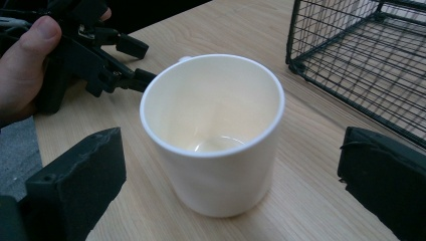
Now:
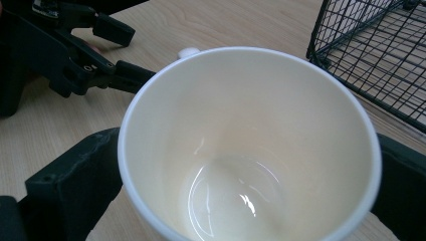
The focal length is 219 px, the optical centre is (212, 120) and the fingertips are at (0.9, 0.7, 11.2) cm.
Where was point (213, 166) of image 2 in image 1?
[206, 144]
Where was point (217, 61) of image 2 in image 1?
[201, 63]
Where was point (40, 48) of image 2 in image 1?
[84, 59]
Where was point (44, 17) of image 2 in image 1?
[86, 39]
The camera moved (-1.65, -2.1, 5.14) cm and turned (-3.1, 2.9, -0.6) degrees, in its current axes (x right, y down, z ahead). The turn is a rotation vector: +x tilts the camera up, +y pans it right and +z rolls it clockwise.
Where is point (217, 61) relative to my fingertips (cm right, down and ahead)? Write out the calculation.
In image 1: (201, 63)
Lens distortion: small
With the camera's turn undone = (201, 63) rotated by (3.1, -2.9, 0.6) degrees = (190, 50)
Disparity in x = 190 - 217 = -27 px
Pixels from centre = 190 - 212 = -22 px
Depth = (focal length * move right - pixels from centre * move ahead) / disparity = (219 * (-1.65) - (-22) * 5.14) / (-27) = (-361.35 - (-113.08)) / (-27) = -248.27 / (-27) = 9.2 cm
Right of the camera = (x - centre x) * depth / focal length = (217 - 212) * 9.2 / 219 = 0.2 cm
Down from the camera = (y - centre y) * depth / focal length = (61 - 120) * 9.2 / 219 = -2.5 cm
Offset = (right, down, depth) - fingertips = (0.2, -2.5, 9.2) - (0.9, 0.7, 11.2) = (-0.7, -3.2, -2.0) cm
Between the fingers? no
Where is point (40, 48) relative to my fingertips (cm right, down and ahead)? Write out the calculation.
In image 1: (84, 59)
Lens distortion: small
With the camera's turn undone = (84, 59) rotated by (3.1, -2.9, 0.6) degrees = (67, 42)
Disparity in x = 67 - 40 = 27 px
Pixels from centre = 67 - 212 = -145 px
Depth = (focal length * move right - pixels from centre * move ahead) / disparity = (219 * (-1.65) - (-145) * 5.14) / 27 = (-361.35 - (-745.3)) / 27 = 383.95 / 27 = 14.2 cm
Right of the camera ≈ -11.3 cm
Down from the camera ≈ -4.7 cm
Offset = (right, down, depth) - fingertips = (-11.3, -4.7, 14.2) - (0.9, 0.7, 11.2) = (-12.2, -5.4, 3.0) cm
Between the fingers? no
